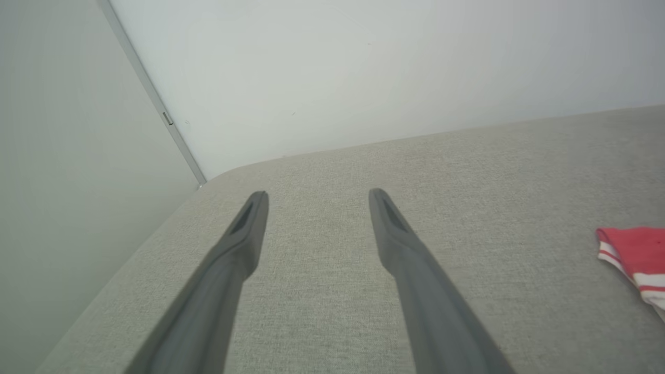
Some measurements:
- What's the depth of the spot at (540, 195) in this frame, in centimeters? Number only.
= 25.4
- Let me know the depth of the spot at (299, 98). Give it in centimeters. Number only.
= 63.5
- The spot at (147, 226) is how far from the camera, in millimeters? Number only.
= 603
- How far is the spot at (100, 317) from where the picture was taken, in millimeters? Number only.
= 268
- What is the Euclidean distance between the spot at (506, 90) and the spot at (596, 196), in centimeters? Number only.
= 40.7
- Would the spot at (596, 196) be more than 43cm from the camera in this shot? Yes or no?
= no
